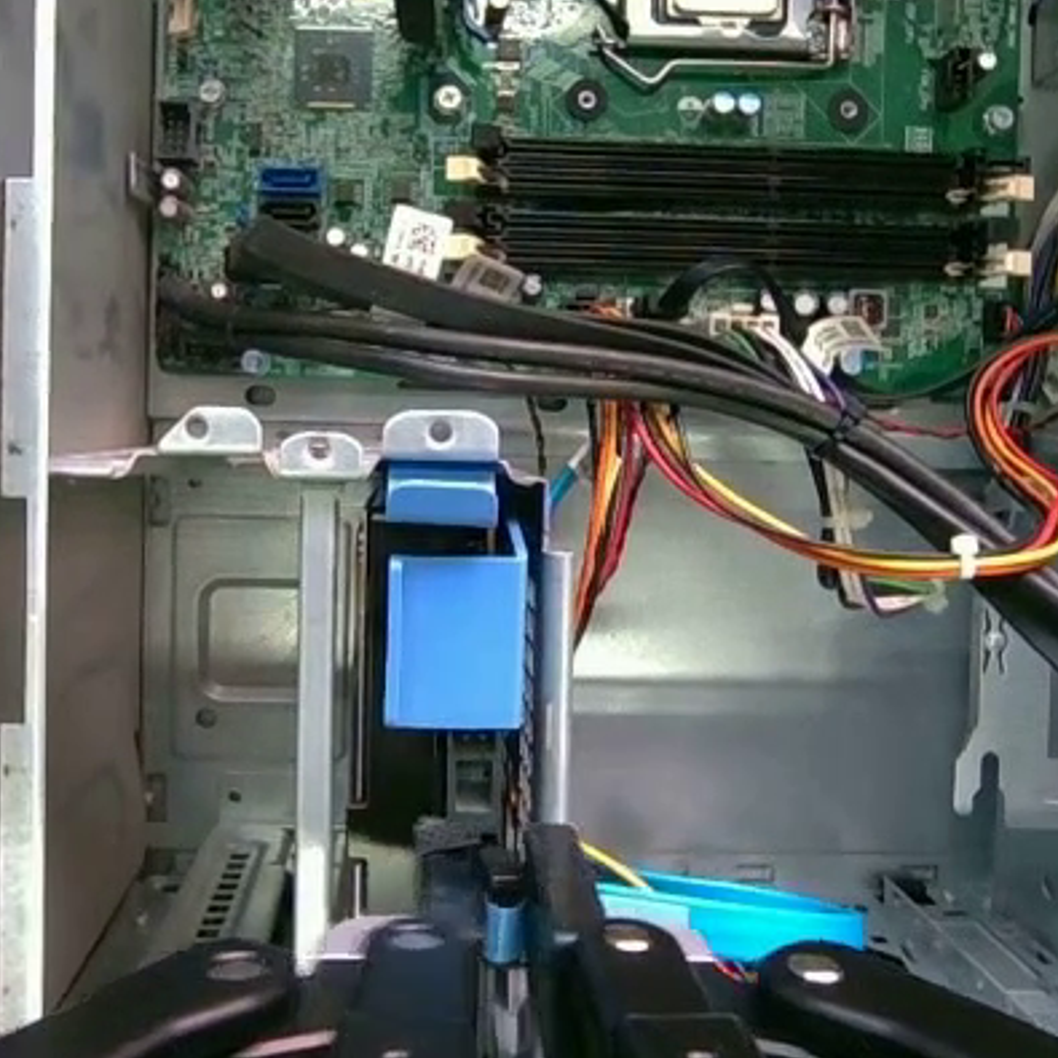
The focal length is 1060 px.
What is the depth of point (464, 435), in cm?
15.9
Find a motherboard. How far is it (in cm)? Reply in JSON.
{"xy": [550, 49], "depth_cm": 30.0}
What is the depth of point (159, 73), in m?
0.297
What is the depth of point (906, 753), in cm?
32.3
